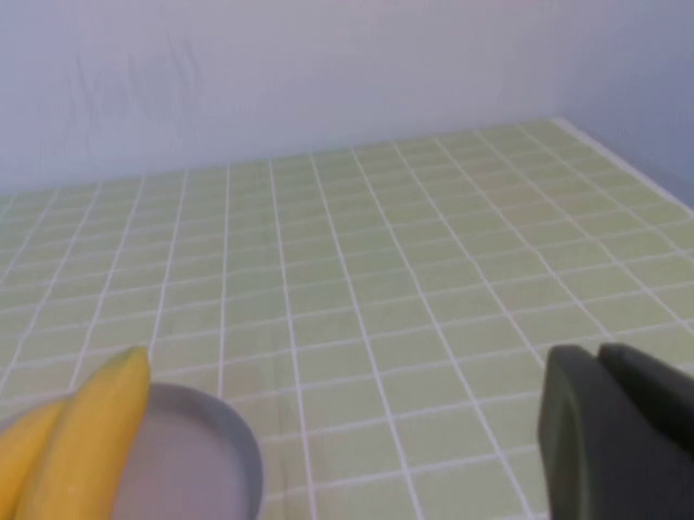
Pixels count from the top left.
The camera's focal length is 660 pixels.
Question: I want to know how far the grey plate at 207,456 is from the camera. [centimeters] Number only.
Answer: 36.7

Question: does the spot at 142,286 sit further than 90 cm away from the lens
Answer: no

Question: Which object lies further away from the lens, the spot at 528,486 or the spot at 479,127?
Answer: spot at 479,127

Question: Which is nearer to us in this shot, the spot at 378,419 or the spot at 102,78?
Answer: spot at 378,419

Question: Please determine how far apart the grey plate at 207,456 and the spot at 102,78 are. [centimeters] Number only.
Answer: 46.8

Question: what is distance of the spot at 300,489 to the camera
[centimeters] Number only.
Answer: 34.3

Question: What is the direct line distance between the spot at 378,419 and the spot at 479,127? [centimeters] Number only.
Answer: 49.7

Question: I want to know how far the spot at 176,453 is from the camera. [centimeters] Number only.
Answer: 37.2

